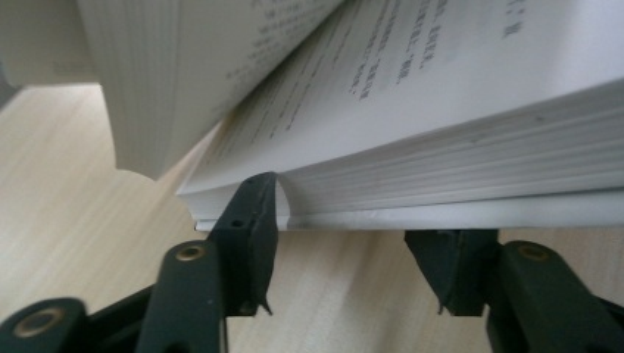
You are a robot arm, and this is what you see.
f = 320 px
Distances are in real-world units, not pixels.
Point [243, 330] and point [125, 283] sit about 8.4 cm from each other.
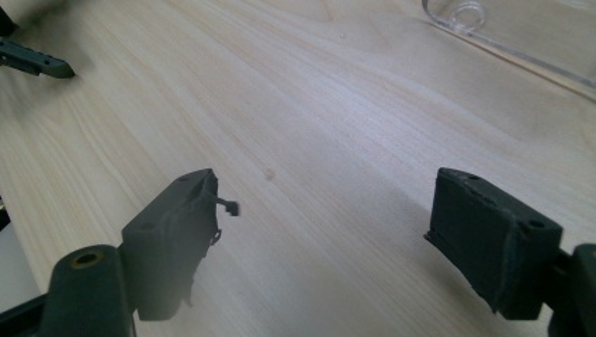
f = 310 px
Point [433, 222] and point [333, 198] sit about 5.3 cm from each other.
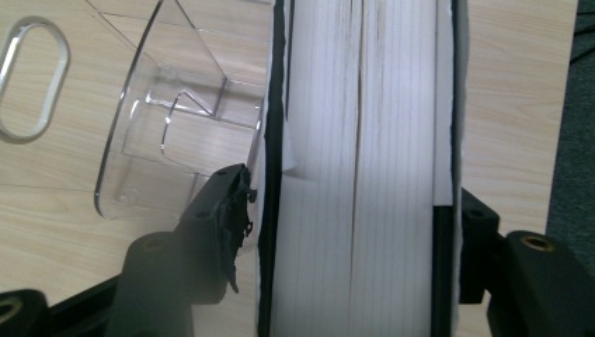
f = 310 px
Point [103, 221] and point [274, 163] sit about 29.4 cm from each other.
